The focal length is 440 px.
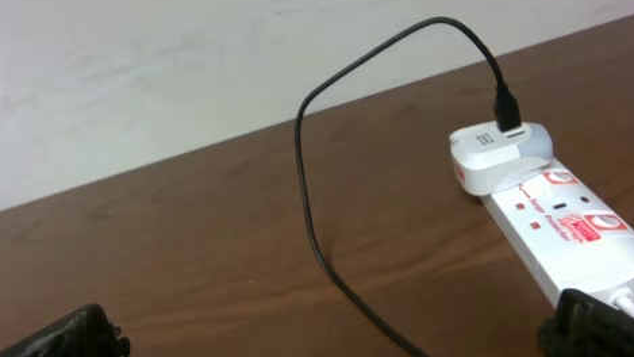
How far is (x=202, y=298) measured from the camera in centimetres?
36.5

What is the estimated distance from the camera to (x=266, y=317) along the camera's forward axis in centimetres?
32.5

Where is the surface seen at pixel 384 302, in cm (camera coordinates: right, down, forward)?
(4.7, 8.5, 30.3)

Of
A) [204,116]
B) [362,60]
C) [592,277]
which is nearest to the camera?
[592,277]

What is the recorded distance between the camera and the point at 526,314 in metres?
0.261

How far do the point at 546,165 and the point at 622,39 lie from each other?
0.309 m

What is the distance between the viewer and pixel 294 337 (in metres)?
0.301

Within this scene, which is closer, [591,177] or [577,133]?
[591,177]

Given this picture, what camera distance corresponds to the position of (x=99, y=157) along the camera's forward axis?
631 millimetres

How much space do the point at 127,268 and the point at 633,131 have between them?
19.02 inches

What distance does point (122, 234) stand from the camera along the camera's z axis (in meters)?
0.495

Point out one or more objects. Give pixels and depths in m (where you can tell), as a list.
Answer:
- long thin black charger cable (300, 167)
- narrow white power-strip socket (568, 226): 0.277 m

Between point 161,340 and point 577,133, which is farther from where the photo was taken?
point 577,133

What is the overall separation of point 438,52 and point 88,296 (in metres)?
0.501

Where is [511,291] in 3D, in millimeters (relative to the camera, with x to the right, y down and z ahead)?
(124, 72, 278)

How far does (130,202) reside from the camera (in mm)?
559

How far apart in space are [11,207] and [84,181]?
0.427ft

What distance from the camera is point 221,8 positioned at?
53.4 centimetres
